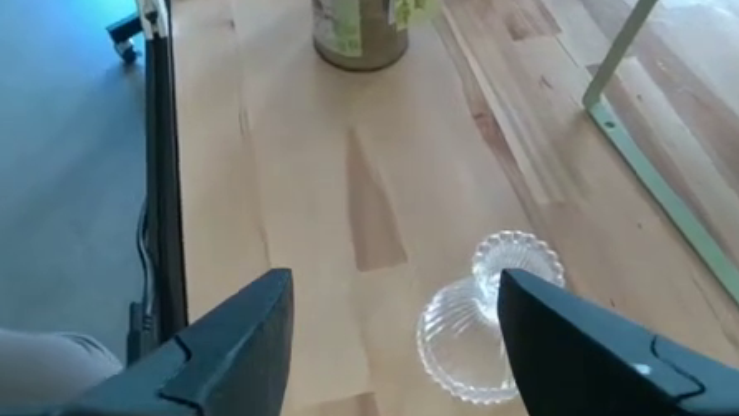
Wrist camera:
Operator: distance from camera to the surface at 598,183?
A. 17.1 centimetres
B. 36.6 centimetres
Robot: B
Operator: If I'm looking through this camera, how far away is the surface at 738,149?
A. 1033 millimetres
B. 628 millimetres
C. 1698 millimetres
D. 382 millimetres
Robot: D
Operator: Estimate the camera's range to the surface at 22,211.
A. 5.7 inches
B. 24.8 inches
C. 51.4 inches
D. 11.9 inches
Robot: C
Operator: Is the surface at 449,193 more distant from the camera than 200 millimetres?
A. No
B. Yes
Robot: B
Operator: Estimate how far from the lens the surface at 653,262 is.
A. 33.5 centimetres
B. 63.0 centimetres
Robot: A
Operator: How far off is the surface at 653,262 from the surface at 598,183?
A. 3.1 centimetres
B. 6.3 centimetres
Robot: B
